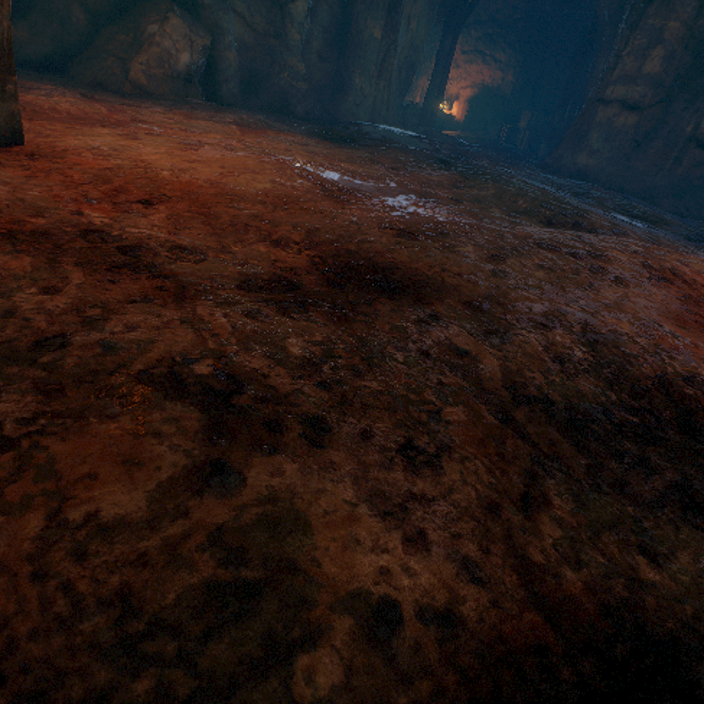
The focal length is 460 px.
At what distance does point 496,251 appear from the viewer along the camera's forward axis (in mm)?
3293

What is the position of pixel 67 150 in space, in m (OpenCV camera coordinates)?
(-2.18, -1.54, 3.46)

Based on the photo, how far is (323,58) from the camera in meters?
11.5

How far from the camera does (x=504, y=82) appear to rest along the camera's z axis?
1860 cm

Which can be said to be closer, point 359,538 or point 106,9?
point 359,538

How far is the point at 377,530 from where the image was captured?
1.09 m

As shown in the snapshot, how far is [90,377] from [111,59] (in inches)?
315

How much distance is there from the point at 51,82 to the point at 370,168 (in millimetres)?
4787

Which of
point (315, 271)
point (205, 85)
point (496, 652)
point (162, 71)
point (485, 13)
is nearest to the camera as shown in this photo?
point (496, 652)

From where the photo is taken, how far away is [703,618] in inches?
44.0

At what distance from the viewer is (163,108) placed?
21.0ft

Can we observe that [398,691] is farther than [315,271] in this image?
No

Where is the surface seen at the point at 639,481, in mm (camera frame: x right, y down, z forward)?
(955, 429, 1564)

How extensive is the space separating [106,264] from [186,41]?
7.39m

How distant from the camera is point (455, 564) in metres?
1.08

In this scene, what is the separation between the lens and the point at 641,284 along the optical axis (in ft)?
11.1

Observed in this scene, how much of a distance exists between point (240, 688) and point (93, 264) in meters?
1.80

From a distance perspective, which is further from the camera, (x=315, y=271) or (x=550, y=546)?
(x=315, y=271)

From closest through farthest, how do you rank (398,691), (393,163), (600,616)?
(398,691) → (600,616) → (393,163)

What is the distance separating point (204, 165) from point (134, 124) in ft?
6.25

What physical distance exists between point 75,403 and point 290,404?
1.90ft

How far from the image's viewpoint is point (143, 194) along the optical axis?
119 inches

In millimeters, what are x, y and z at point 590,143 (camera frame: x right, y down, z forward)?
(5327, -4666, 10487)
